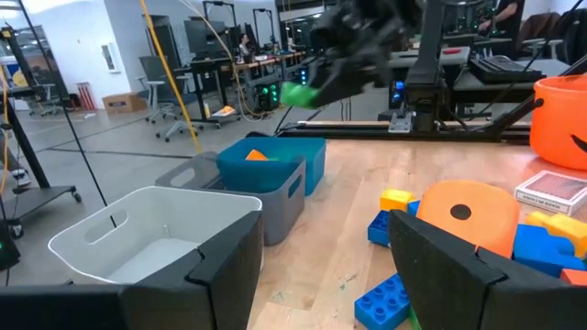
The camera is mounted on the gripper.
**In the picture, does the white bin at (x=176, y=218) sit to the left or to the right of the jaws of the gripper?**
left

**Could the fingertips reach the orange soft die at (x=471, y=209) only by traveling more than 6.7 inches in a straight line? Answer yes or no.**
yes

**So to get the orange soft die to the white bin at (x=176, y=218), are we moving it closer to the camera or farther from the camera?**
farther

